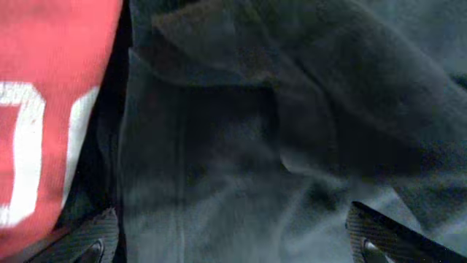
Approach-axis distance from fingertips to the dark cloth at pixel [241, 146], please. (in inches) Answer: ~0.4 inches
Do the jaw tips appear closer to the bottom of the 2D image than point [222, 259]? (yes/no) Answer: no
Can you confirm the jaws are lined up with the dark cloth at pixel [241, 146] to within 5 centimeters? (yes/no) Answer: yes
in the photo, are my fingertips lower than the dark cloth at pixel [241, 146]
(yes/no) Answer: yes
